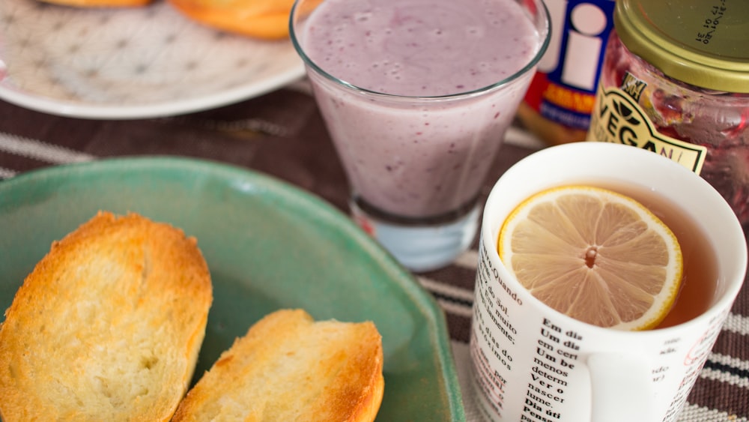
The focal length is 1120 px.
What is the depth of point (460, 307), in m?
0.431
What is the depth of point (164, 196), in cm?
43.4
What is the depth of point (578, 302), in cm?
34.2
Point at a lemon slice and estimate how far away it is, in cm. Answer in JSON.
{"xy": [593, 256], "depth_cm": 35.4}
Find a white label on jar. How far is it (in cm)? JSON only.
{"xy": [637, 128], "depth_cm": 38.0}
